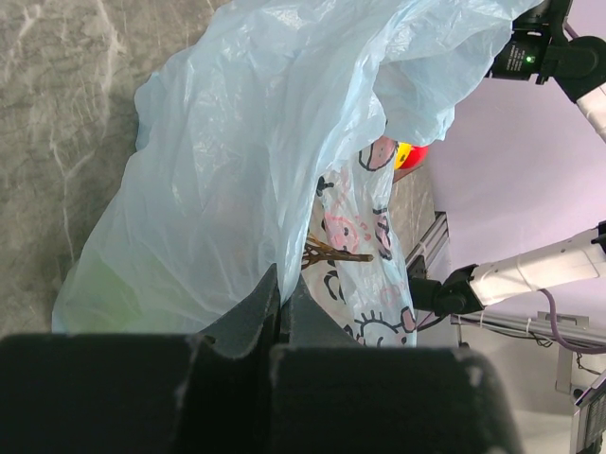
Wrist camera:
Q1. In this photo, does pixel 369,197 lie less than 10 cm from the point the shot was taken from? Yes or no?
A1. no

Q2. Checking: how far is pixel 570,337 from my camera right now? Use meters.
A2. approx. 0.880 m

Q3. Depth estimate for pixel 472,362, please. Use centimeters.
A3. approx. 3.3 cm

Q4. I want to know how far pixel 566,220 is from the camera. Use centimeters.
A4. approx. 78.9 cm

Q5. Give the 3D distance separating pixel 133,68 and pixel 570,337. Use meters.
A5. approx. 1.050 m

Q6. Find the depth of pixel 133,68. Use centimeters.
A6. approx. 29.8 cm

